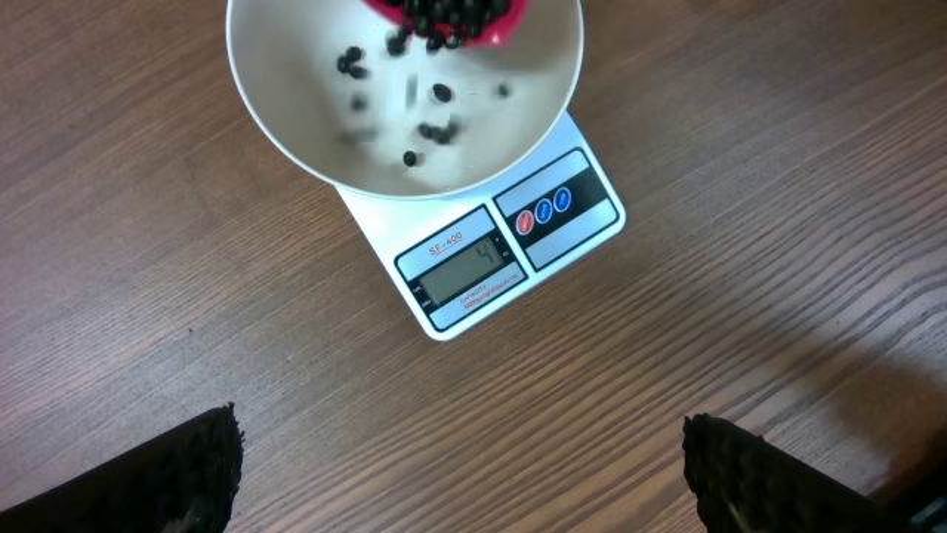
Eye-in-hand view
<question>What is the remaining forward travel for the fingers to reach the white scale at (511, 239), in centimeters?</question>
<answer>approx. 21 centimeters</answer>
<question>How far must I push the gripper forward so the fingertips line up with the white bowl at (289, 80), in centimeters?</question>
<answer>approx. 21 centimeters</answer>
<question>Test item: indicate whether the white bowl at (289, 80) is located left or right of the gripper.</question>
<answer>left</answer>
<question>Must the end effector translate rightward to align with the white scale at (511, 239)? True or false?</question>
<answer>true</answer>
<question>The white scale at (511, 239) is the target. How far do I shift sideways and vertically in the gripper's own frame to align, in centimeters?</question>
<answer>2 centimeters right, 5 centimeters down</answer>
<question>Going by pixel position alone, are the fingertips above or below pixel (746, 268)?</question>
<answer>below</answer>
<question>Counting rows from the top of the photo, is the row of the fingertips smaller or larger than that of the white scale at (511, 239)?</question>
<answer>larger</answer>
